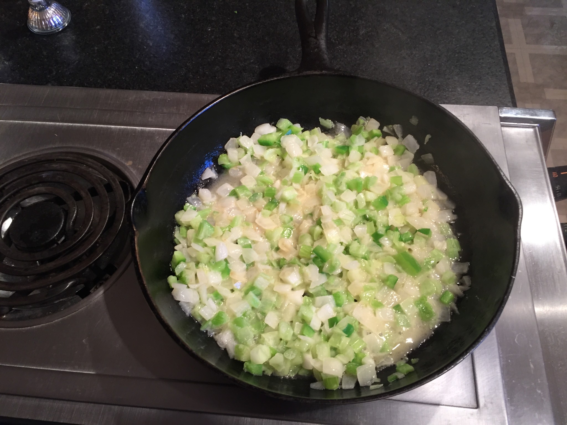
Can you estimate how wide the skillet rim located at x=306, y=399 actually is? Answer in mm. Answer in JSON. Answer: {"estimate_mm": 300}
Estimate the distance between the camera and the skillet rim located at x=306, y=399. Answer in mm. Answer in JSON. Answer: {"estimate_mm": 330}
